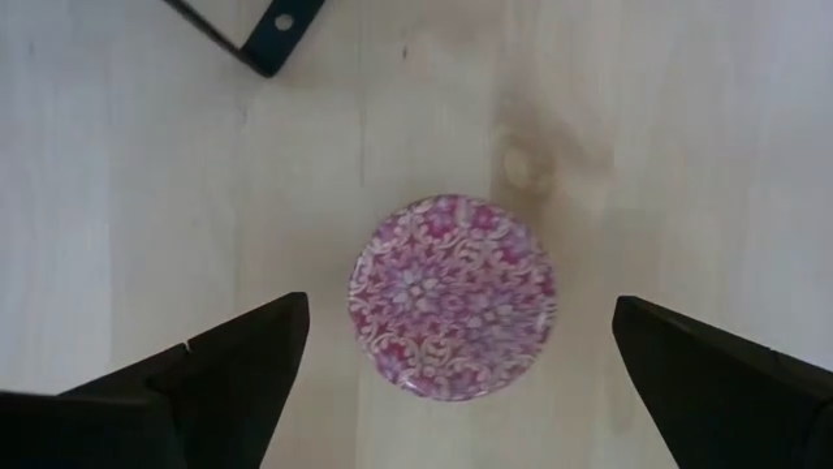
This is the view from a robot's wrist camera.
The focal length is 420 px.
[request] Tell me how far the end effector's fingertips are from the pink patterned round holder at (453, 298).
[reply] 13 millimeters
